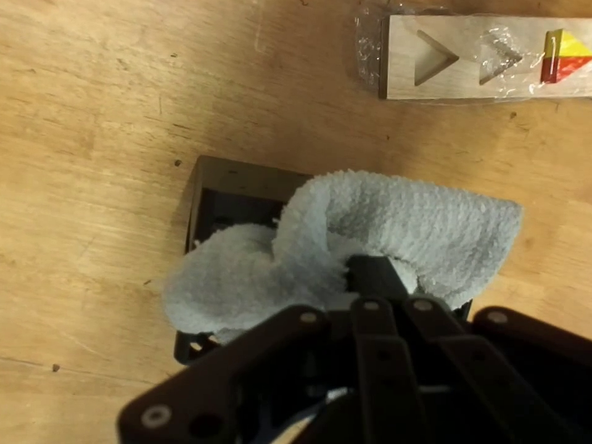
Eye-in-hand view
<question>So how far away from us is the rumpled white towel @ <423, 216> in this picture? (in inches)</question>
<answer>Roughly 6.7 in</answer>
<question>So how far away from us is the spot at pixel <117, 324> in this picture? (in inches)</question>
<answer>Roughly 12.6 in</answer>
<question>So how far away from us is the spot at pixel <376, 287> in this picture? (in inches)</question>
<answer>Roughly 5.6 in</answer>
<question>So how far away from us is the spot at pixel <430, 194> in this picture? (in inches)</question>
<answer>Roughly 6.8 in</answer>
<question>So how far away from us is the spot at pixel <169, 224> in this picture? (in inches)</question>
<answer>Roughly 12.2 in</answer>
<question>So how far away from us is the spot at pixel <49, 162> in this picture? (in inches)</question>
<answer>Roughly 11.2 in</answer>
